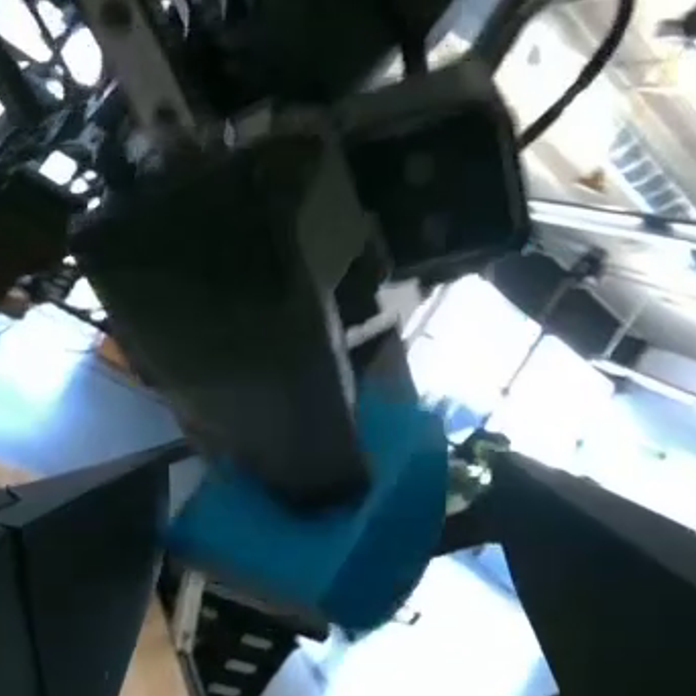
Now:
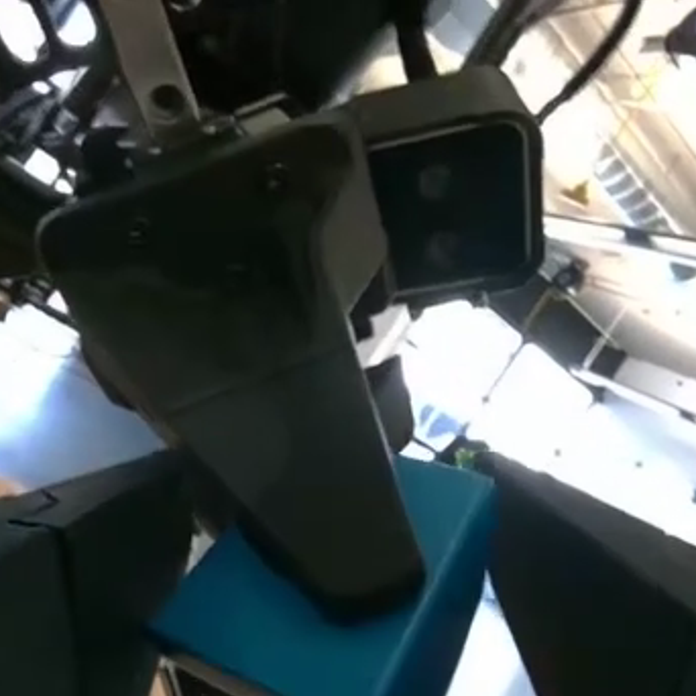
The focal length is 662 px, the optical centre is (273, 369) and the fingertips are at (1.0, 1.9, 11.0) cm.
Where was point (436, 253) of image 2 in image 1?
[429, 233]
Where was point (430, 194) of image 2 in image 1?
[415, 180]
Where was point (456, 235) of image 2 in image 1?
[445, 216]
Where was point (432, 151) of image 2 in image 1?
[414, 141]
